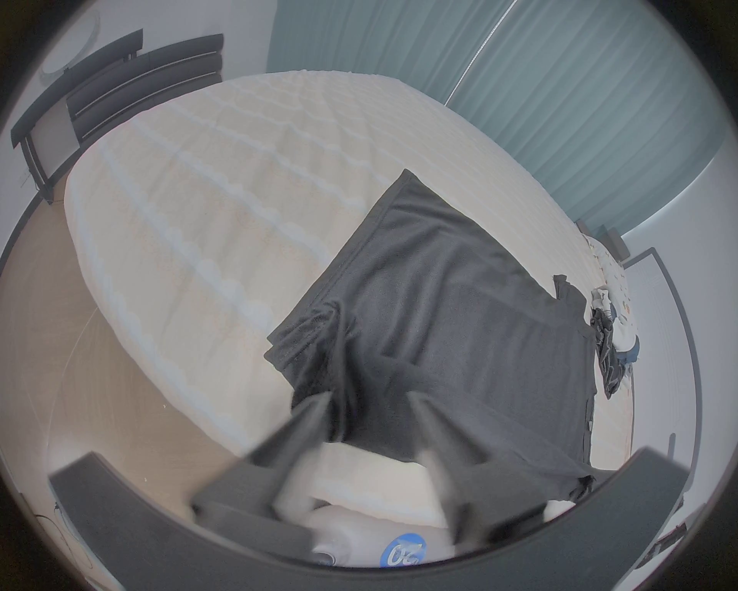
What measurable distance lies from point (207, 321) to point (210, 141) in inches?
9.97

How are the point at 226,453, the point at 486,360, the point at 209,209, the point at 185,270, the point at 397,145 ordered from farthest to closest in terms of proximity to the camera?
the point at 397,145 > the point at 486,360 > the point at 209,209 > the point at 185,270 > the point at 226,453

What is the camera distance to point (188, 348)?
11.0 cm

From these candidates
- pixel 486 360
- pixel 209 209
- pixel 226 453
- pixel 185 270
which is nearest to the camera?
pixel 226 453

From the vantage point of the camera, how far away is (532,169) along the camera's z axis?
1003 millimetres

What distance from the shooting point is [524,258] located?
31.7 centimetres

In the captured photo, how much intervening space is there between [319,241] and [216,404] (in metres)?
0.157

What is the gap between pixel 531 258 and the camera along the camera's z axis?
0.334m

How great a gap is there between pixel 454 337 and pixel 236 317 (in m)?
0.192

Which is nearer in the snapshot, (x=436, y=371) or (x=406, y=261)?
(x=436, y=371)

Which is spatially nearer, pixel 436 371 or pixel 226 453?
pixel 226 453

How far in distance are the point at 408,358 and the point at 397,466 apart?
0.091 m

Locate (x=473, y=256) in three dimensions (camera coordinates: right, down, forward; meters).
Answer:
(0.138, -0.052, 0.243)

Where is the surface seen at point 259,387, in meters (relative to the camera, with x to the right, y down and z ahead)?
(-0.075, 0.063, 0.119)

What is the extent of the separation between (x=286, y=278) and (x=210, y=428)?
129 mm

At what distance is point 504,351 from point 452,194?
0.851ft

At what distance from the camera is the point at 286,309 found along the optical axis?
0.479 feet

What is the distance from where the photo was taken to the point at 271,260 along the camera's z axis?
6.16 inches

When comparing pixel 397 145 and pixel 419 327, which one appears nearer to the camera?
pixel 419 327

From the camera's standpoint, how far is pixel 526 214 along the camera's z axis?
43.6 centimetres

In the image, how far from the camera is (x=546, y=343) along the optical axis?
0.795ft

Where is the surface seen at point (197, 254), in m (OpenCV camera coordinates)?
(-0.143, -0.034, 0.134)

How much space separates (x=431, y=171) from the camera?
0.313 meters
